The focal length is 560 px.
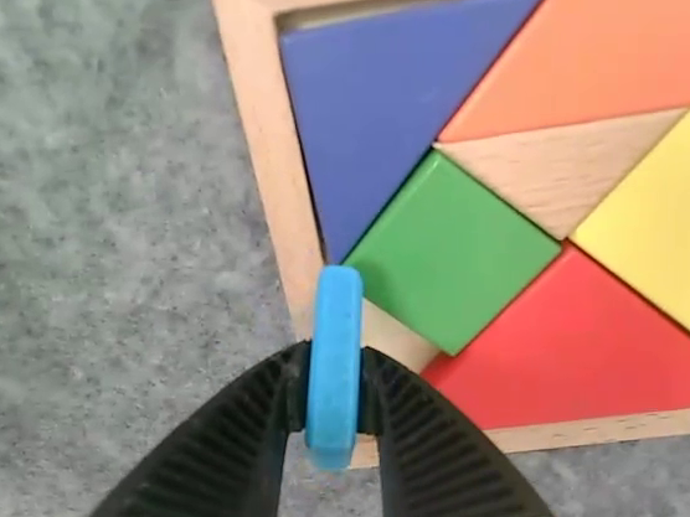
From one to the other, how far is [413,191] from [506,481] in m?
0.058

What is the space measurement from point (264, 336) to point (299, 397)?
35mm

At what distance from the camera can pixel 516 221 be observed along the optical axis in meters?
0.120

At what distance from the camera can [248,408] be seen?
10.2cm

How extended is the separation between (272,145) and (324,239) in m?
0.024

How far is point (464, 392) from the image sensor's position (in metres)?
0.141

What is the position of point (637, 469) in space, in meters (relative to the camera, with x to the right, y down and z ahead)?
(0.086, 0.062, 0.165)

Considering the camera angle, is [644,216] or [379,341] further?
[379,341]

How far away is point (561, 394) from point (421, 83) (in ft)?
0.282

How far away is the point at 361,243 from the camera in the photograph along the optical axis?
0.123 meters

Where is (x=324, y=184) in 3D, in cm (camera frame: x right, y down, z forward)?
(-0.4, -1.5, 11.7)

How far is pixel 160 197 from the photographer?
12.6 centimetres

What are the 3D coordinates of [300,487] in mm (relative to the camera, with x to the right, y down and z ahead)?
(-13, 67, 164)

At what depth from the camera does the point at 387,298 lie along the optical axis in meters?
0.129

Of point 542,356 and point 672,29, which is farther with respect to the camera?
point 542,356

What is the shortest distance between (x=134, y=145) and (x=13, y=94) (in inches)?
0.98

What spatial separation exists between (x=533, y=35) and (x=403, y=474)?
0.082m

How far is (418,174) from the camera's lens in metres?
0.117

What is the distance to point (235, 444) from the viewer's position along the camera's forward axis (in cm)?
9.4

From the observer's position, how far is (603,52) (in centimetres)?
10.7
